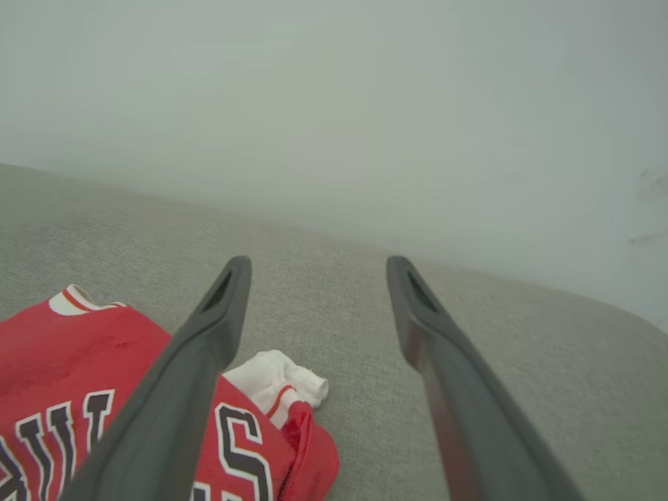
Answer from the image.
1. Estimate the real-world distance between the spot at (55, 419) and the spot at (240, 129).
49.5 cm.
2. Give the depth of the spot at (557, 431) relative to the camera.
25.3 cm.
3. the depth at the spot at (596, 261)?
55.0 cm.
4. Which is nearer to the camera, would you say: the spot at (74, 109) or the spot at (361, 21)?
The spot at (361, 21).
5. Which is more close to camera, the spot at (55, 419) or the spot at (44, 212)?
The spot at (55, 419).
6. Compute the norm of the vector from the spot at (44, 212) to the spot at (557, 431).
55.1 cm.
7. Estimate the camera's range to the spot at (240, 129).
55.6 cm.
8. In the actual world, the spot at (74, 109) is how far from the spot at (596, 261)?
95.4 cm.
